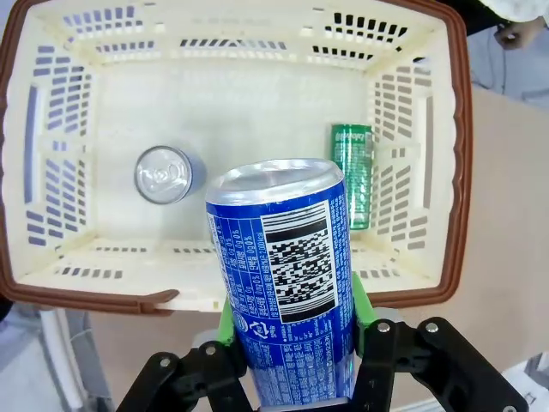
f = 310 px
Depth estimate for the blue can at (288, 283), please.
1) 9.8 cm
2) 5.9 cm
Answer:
1)
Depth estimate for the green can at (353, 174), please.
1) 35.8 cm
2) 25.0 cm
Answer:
1)
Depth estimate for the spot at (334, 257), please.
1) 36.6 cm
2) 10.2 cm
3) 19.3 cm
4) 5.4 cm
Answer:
2)
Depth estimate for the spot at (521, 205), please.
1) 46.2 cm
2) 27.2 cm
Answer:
1)
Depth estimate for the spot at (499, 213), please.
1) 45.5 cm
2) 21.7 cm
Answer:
1)
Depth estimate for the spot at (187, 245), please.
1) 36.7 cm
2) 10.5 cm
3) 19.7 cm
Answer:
1)
